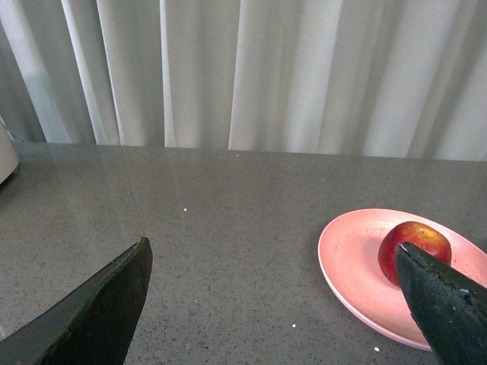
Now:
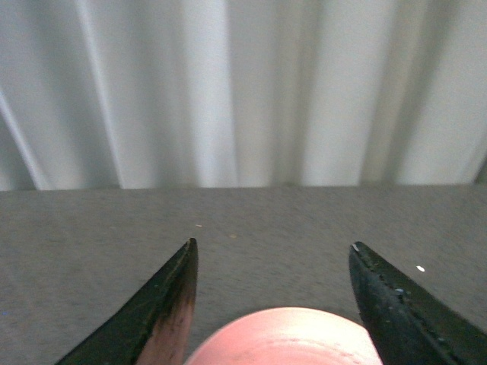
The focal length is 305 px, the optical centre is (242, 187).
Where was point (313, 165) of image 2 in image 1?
[374, 140]
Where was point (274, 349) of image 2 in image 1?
[370, 232]
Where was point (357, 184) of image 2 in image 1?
[405, 156]
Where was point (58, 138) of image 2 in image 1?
[195, 109]
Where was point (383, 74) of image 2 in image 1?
[434, 74]
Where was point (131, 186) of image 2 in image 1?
[238, 149]
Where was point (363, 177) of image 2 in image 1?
[410, 152]
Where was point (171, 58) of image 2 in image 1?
[287, 57]
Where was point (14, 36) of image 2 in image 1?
[190, 37]
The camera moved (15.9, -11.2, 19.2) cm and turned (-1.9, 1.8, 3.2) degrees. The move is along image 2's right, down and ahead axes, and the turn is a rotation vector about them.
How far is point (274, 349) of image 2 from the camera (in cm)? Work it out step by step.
Match in image 1: (370, 232)
Lens distortion: small
Without the rotation = (370, 232) rotated by (1.9, -1.8, -3.2) degrees = (360, 214)
Disparity in y = 214 - 349 = -135 px
Pixels from centre = 214 - 187 = 27 px
Depth = (focal length * move down - pixels from centre * move ahead) / disparity = (305 * (-11.2) - 27 * 19.2) / (-135) = (-3416 - 518.4) / (-135) = -3934.4 / (-135) = 29.1 cm
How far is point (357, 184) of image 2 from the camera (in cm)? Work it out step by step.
Match in image 1: (405, 156)
Lens distortion: small
Without the rotation = (405, 156) rotated by (1.9, -1.8, -3.2) degrees = (391, 138)
Disparity in y = 138 - 184 = -46 px
Pixels from centre = 138 - 187 = -49 px
Depth = (focal length * move down - pixels from centre * move ahead) / disparity = (305 * (-11.2) - (-49) * 19.2) / (-46) = (-3416 - (-940.8)) / (-46) = -2475.2 / (-46) = 53.8 cm
